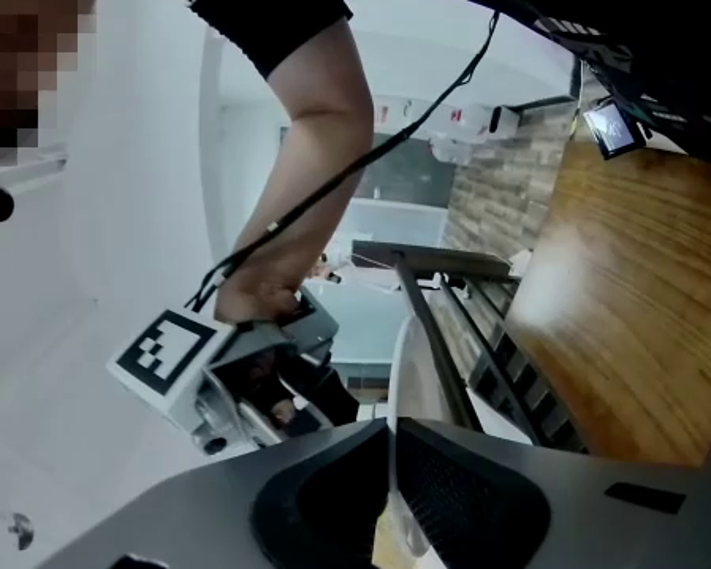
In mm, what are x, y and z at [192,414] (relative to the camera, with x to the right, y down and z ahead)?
(-108, 81, 130)

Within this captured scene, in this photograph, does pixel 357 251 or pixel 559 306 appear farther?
pixel 357 251

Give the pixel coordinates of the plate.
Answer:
(409, 368)

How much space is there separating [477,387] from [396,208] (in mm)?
2549

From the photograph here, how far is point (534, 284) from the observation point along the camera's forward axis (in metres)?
0.60

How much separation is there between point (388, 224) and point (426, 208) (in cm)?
59.5

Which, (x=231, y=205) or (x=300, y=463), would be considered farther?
(x=231, y=205)

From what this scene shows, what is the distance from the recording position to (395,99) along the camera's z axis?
2.20m

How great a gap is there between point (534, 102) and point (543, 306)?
1898 millimetres

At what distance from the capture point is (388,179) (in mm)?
3130

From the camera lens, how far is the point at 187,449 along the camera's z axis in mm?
2380

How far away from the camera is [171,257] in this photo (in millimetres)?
1514

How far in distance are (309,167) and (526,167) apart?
2.11 meters

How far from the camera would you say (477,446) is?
65 mm

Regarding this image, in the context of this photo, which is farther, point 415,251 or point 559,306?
point 415,251

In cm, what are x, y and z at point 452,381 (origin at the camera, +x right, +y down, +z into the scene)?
(26.1, 26.6, 59.0)

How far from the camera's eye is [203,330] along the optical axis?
0.14 meters

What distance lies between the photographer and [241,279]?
19.6 centimetres
